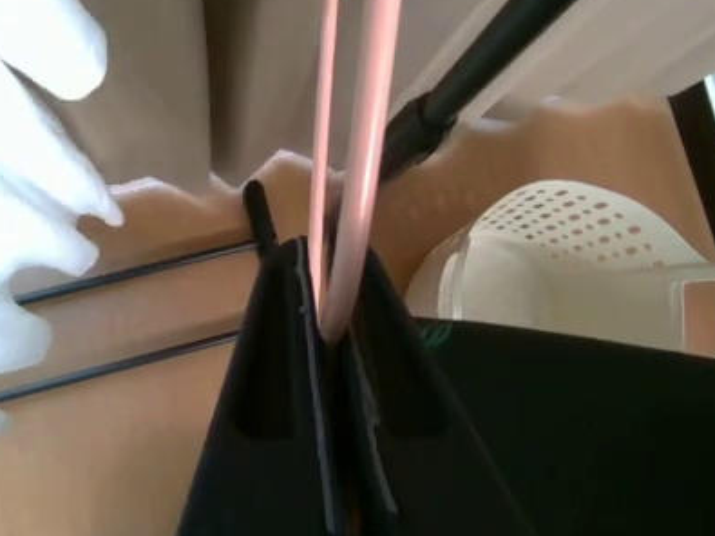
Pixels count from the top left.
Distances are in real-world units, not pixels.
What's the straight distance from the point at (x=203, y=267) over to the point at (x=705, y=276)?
32.7 in
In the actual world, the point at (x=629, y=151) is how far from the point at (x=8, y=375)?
53.9 in
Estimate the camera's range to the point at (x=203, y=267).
43.8 in
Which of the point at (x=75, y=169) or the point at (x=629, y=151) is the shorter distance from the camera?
the point at (x=75, y=169)
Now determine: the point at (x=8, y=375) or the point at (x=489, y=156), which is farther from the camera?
the point at (x=489, y=156)
